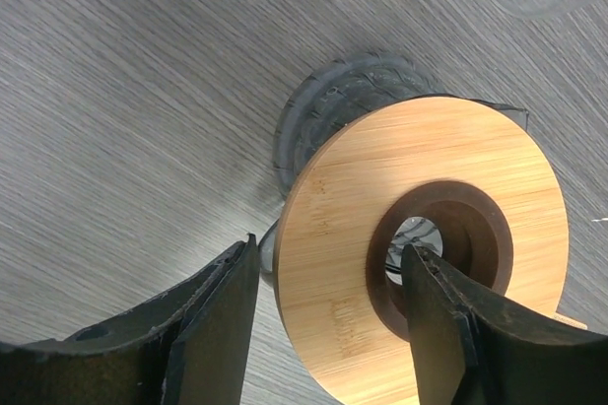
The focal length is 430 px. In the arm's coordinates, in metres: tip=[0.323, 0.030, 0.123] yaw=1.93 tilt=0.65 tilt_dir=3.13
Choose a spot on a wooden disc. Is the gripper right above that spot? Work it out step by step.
Wooden disc: pixel (429, 140)
Where the gripper would land: (331, 252)
Error right in the image ~ 0.033 m
Error up in the image ~ 0.039 m
Image right, in the arm's axes = (cos(yaw), sin(yaw)) = (cos(1.93), sin(1.93)) = (-0.352, 0.936)
Image up, in the arm's axes = (-sin(yaw), cos(yaw)) = (-0.936, -0.352)
Move = error right * image right + error up * image up = 0.033 * (-0.352, 0.936) + 0.039 * (-0.936, -0.352) = (-0.048, 0.017) m
New position = tip + move = (0.323, 0.030) + (-0.048, 0.017) = (0.275, 0.047) m
Distance to move = sqrt((-0.048)**2 + 0.017**2) = 0.051 m
Lined up (within 0.02 m)? 0.051 >= 0.02, so no
